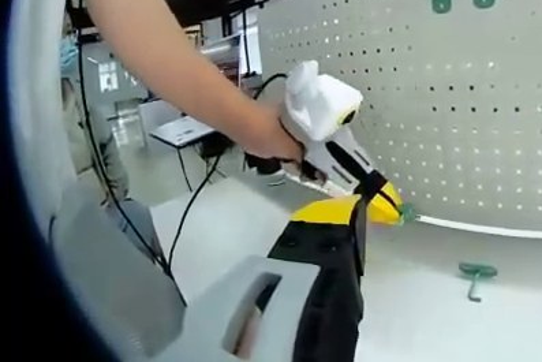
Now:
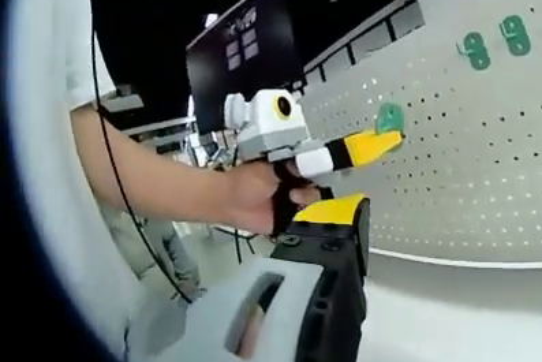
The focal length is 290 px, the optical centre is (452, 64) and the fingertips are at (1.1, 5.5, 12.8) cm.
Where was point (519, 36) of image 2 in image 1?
out of view
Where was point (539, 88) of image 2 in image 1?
[494, 44]
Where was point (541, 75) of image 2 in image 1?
[498, 33]
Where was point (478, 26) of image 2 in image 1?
out of view
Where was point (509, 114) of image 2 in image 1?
[458, 62]
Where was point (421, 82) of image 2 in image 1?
[378, 13]
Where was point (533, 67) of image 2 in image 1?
[492, 23]
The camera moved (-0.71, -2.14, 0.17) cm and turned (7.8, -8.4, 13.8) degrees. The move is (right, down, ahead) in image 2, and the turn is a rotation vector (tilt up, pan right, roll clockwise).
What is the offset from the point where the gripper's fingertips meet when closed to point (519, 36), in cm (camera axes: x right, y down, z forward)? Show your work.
In image 1: out of view, so can't triangulate
Depth by eye ≈ 30.9 cm
Right of the camera ≈ 7.3 cm
Down from the camera ≈ -3.1 cm
From the fingertips = (right, down, depth) − fingertips = (7.3, -3.1, 30.9) − (1.1, 5.5, 12.8) = (6.2, -8.6, 18.1) cm
Between the fingers? no
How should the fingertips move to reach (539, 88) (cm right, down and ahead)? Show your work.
In image 1: (494, 44)
Lens distortion: small
Without the rotation = (494, 44) rotated by (-7.8, 8.4, -13.8) degrees = (537, 68)
Parallax in y = 68 − 88 = -20 px
Pixels from centre = 68 − 64 = 4 px
Depth = (focal length × move down − pixels from centre × move ahead) / parallax = (290 × (-2.14) − 4 × 0.17) / (-20) = (-620.6 − 0.68) / (-20) = -621.28 / (-20) = 31.1 cm
Right of the camera ≈ 9.7 cm
Down from the camera ≈ 2.6 cm
From the fingertips = (right, down, depth) − fingertips = (9.7, 2.6, 31.1) − (1.1, 5.5, 12.8) = (8.6, -2.9, 18.3) cm
Between the fingers? no
